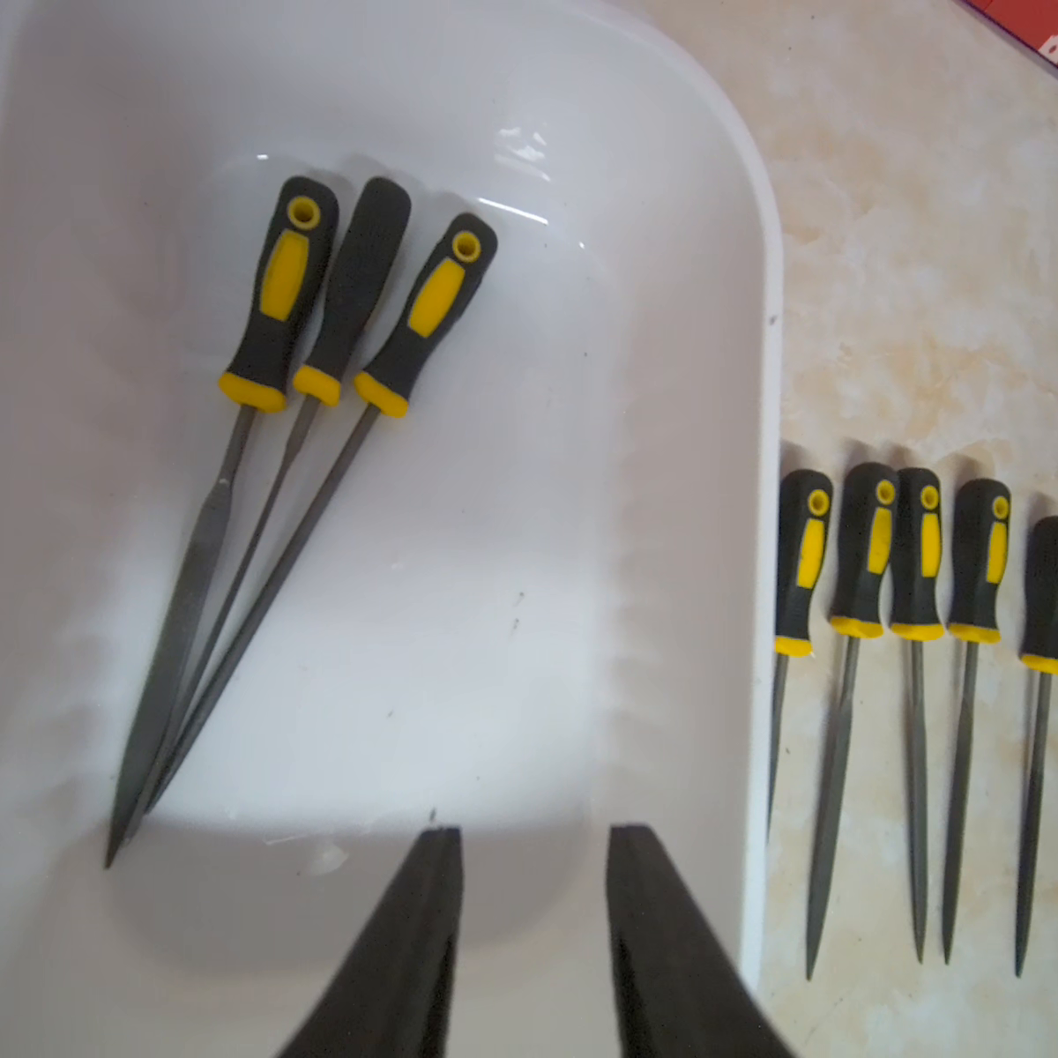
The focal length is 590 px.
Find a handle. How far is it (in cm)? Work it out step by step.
Position in the image: (307, 207)
Endpoints: (248, 406), (316, 180)
Apparent size = sqrt((316 - 248)^2 + (406 - 180)^2) = 236 px
Actual size: about 6.2 cm
Depth = focal length * actual size / apparent size = 590 * 6.2 / 236 = 15.5 cm
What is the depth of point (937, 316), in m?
0.255
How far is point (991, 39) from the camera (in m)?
0.278
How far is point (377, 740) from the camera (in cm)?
17.3
